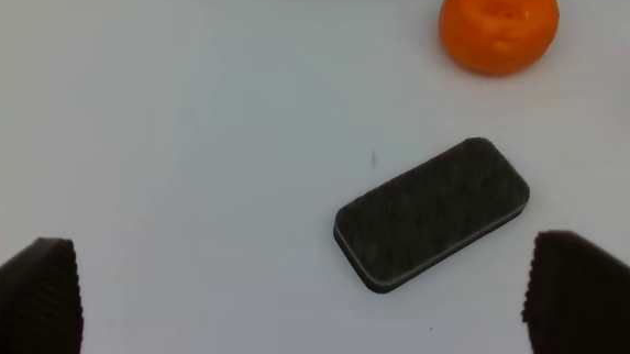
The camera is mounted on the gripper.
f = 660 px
Q1. To come in line with the stationary gripper, must the orange seen at column 500, row 15 move to the left? (yes/no)
A1. yes

Q2. Horizontal centring check: should the eraser move left or right, with the camera held still?
A2. left

Q3. Assuming the orange seen at column 500, row 15 stays put, should the eraser be carried down or up in the picture to reach it?
A3. up

